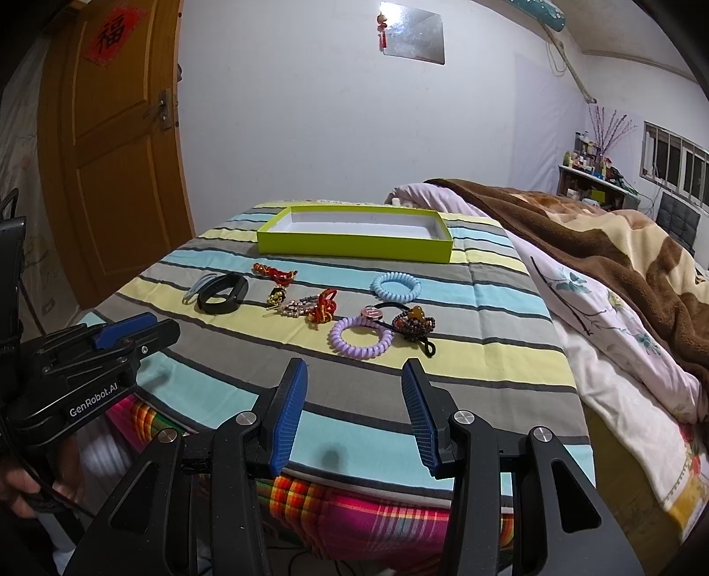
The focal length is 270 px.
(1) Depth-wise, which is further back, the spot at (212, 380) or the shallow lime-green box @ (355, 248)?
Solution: the shallow lime-green box @ (355, 248)
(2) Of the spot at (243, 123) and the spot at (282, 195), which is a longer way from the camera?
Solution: the spot at (282, 195)
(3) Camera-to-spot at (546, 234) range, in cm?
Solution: 58.8 cm
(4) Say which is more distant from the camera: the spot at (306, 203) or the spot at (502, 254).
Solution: the spot at (306, 203)
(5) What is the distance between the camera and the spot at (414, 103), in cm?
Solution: 122.9 cm
